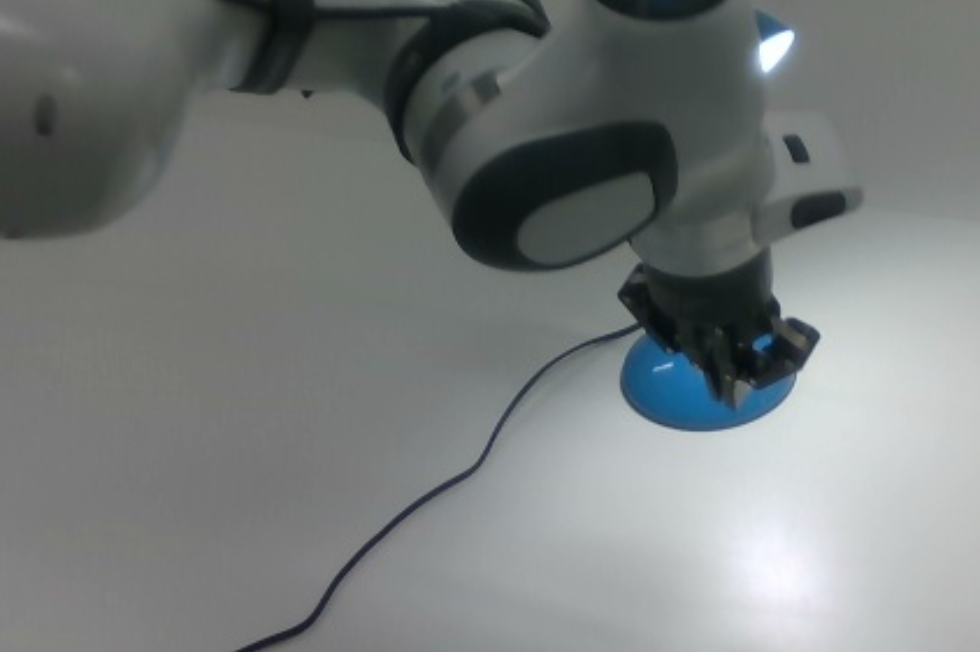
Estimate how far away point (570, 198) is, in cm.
64.9
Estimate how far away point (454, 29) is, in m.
0.694
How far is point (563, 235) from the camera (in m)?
0.667
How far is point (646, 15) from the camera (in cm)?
63.1
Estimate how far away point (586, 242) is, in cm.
67.6
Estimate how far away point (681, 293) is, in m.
0.786
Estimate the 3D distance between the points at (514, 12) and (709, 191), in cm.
13.3
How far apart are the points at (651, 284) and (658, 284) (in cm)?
1.0
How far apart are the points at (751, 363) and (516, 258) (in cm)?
25.3
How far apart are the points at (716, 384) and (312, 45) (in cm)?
36.8
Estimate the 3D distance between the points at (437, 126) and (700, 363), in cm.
29.2
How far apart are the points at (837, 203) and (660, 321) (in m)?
0.173
